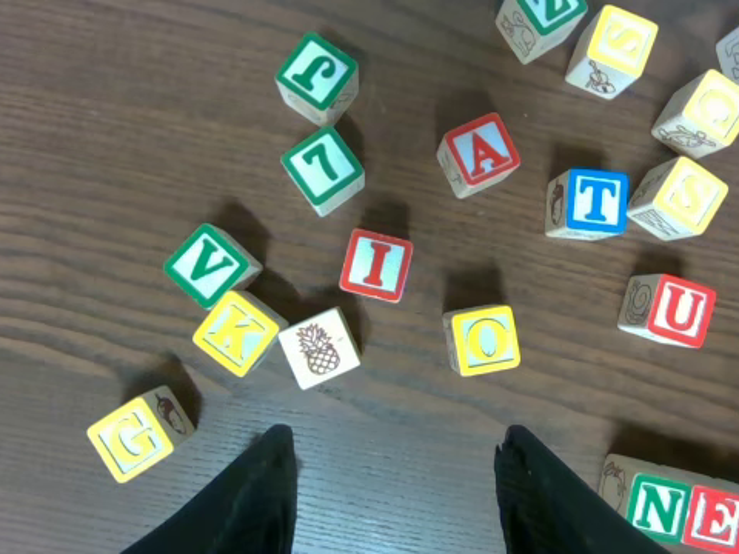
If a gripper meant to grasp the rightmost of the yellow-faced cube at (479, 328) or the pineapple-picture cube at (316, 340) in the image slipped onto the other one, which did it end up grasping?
the pineapple-picture cube
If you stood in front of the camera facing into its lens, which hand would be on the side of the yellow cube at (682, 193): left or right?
left
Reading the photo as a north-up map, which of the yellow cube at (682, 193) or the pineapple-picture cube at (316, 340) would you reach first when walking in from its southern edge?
the pineapple-picture cube
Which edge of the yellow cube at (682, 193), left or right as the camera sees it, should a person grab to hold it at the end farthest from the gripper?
right
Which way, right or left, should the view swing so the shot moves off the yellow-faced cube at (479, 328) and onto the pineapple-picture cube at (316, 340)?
left
